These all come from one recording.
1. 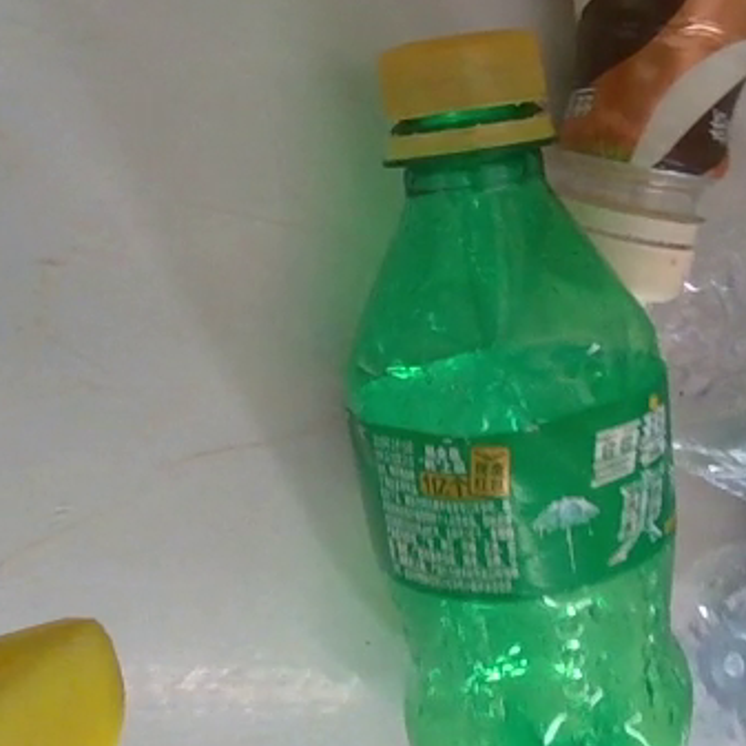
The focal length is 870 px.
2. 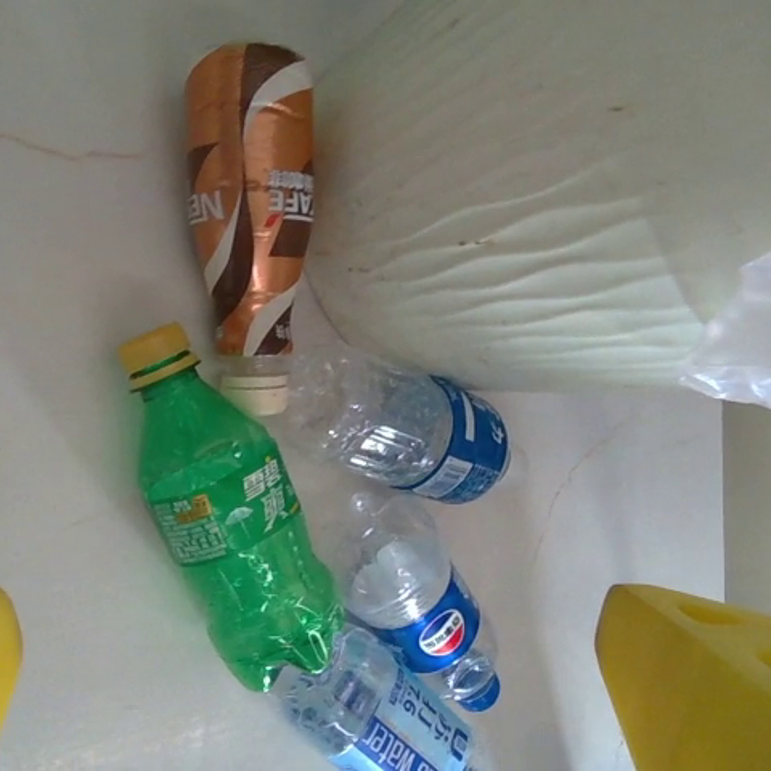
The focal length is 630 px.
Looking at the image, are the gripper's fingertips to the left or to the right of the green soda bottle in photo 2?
right

